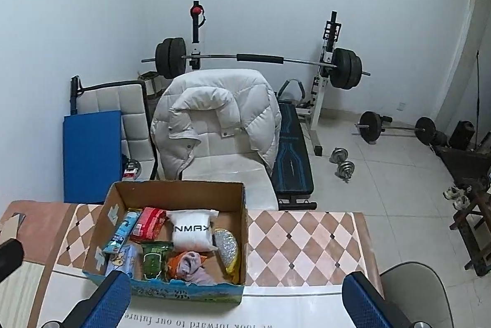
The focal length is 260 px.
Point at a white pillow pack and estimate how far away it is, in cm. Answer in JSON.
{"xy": [192, 231], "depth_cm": 56.6}
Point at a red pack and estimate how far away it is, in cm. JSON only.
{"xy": [148, 226], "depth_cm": 59.5}
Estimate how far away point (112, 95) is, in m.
1.03
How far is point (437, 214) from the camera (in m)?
1.59
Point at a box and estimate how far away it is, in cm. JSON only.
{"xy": [224, 197], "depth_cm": 63.1}
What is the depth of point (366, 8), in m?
1.46
